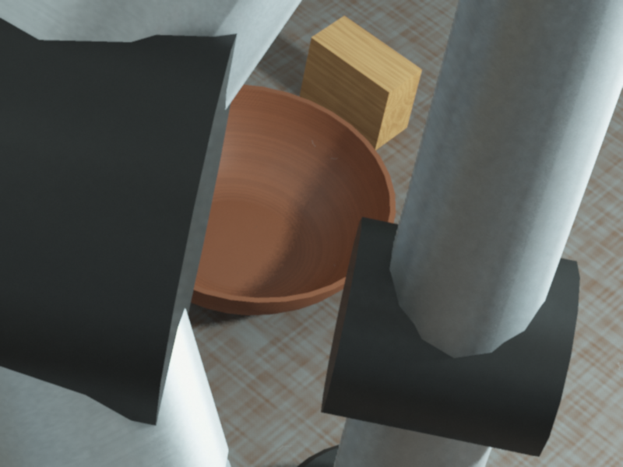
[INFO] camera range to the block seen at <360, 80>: 1.11 m
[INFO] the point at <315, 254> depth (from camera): 1.07 m
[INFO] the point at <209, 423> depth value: 0.41 m
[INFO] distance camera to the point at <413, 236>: 0.75 m
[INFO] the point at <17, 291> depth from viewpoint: 0.37 m
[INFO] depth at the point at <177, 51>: 0.38 m
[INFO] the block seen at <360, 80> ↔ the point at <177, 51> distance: 0.74 m
